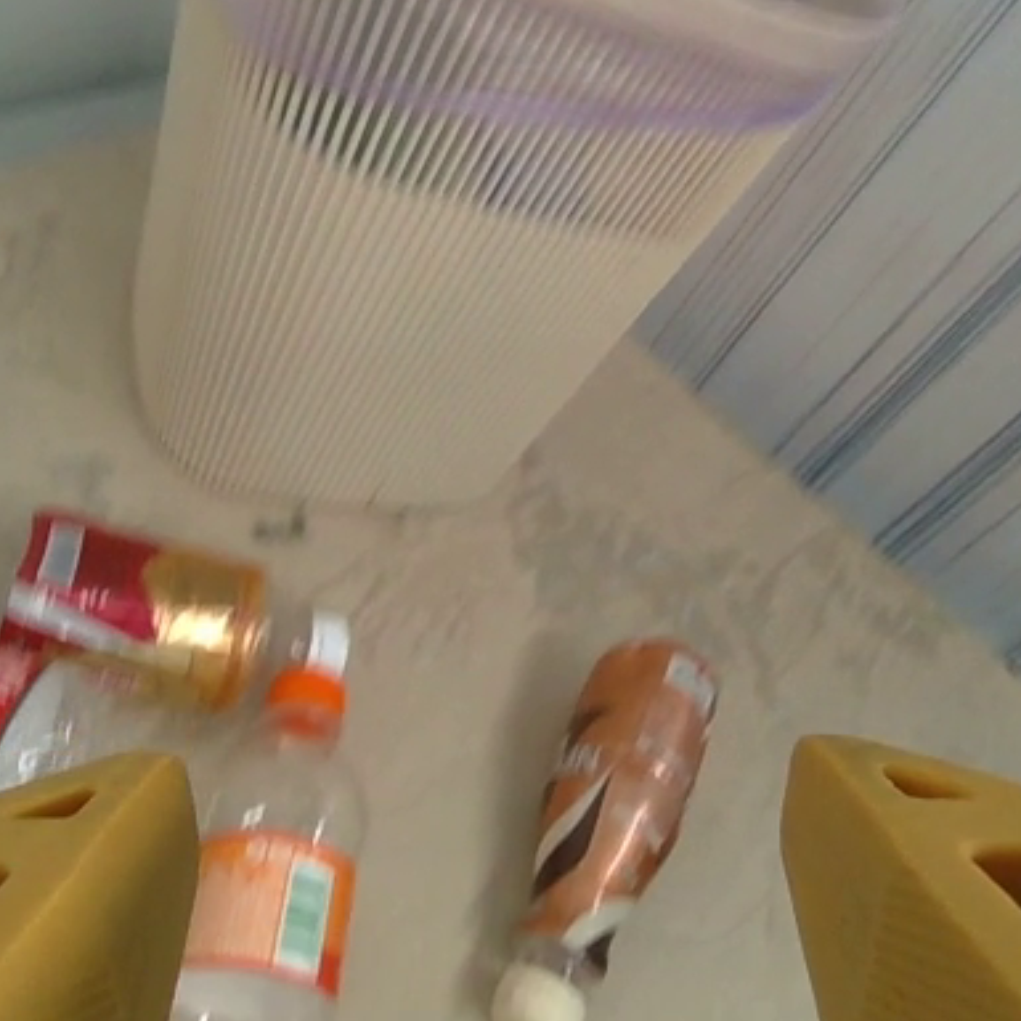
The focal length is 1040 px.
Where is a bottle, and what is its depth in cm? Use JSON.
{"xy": [637, 727], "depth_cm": 42.2}
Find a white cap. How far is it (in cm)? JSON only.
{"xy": [539, 1006], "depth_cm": 36.1}
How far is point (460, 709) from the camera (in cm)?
46.2
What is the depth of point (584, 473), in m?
0.602
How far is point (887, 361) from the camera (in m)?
0.691
